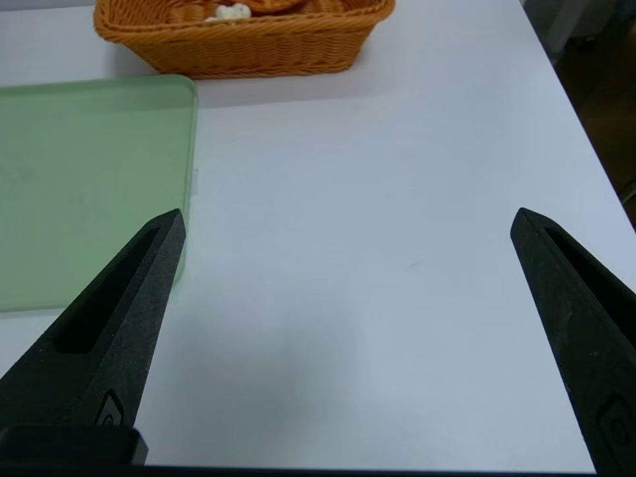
**Say whether the green tray at x=15, y=185 sits closer to the lens than the surface at x=493, y=344 does.
(A) Yes (B) No**
(B) No

**Identify the one closer to the camera: the surface at x=534, y=418 or the surface at x=419, y=252.
(A) the surface at x=534, y=418 (B) the surface at x=419, y=252**
(A) the surface at x=534, y=418

**How far into the scene is the surface at x=582, y=80, counting from the camera?
(A) 725.9 centimeters (B) 152.2 centimeters (C) 332.4 centimeters (D) 1585.2 centimeters**
(B) 152.2 centimeters

**I'd like the distance from the camera to the surface at x=20, y=32.
(A) 24.5 centimeters (B) 52.9 centimeters**
(B) 52.9 centimeters

